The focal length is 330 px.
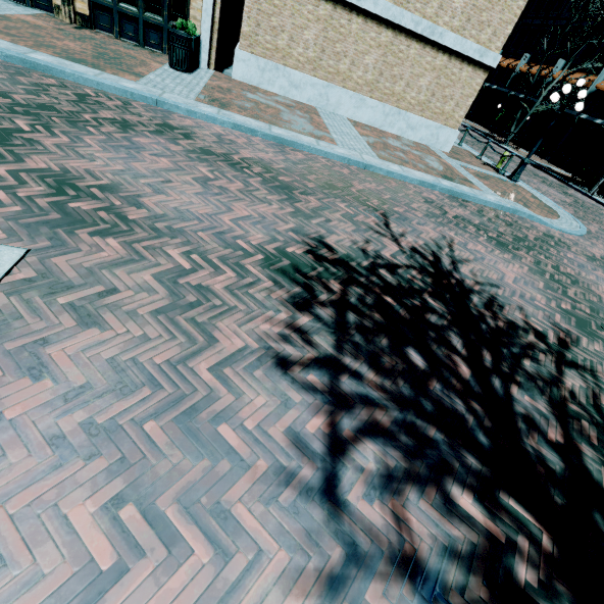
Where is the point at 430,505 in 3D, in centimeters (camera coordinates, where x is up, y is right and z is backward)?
(-145, 91, -227)

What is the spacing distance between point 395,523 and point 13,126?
656 centimetres

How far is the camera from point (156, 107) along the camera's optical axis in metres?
7.19

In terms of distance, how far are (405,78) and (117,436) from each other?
14.8m

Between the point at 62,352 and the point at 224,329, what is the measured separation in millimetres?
1183

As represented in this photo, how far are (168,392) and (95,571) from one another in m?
1.03

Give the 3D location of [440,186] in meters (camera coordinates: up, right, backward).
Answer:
(3.20, 3.83, -9.04)

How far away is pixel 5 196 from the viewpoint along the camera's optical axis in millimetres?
3476

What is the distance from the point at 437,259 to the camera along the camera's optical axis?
556 centimetres

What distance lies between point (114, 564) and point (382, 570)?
1456 mm

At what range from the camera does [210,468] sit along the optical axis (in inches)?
80.7

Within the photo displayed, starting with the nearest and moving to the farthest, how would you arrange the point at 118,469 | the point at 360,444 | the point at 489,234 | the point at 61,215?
1. the point at 118,469
2. the point at 360,444
3. the point at 61,215
4. the point at 489,234

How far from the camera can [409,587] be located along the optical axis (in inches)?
73.4

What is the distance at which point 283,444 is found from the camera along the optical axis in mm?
2303

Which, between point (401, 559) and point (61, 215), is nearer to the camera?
point (401, 559)

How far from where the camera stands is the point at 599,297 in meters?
6.57

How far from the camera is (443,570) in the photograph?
1.98 metres

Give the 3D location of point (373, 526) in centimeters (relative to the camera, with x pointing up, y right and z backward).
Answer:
(-145, 46, -206)

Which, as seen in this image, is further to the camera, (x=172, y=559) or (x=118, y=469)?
(x=118, y=469)

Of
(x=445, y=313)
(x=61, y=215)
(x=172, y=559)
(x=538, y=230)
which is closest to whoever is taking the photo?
(x=172, y=559)

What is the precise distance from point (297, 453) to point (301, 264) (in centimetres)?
243

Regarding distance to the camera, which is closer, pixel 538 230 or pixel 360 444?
pixel 360 444

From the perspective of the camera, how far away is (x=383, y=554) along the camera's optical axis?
6.42ft
